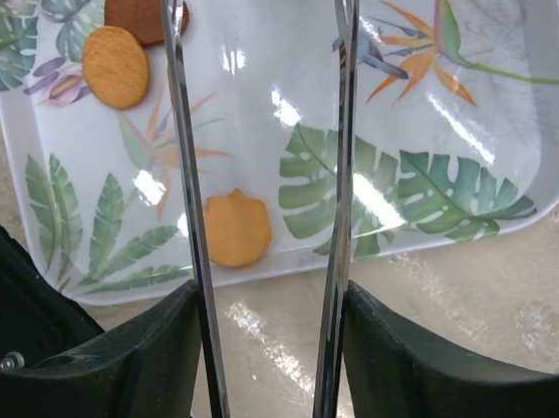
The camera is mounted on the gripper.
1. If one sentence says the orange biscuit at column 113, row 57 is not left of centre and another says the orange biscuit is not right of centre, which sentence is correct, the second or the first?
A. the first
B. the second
B
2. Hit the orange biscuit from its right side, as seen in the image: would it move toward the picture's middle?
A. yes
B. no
B
